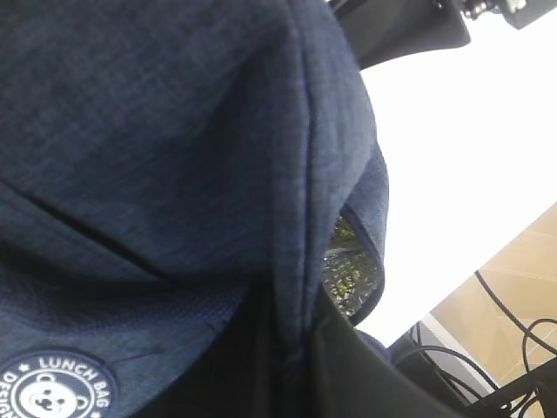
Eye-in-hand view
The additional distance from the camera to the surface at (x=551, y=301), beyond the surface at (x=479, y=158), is 43.3 inches.
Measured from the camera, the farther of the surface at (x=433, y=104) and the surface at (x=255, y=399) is the surface at (x=433, y=104).
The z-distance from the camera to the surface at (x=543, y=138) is 15.5 inches.
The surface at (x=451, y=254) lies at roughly 14.6 inches from the camera.
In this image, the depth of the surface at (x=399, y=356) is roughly 26.4 inches.
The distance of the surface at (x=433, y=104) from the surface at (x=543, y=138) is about 5.0 inches.
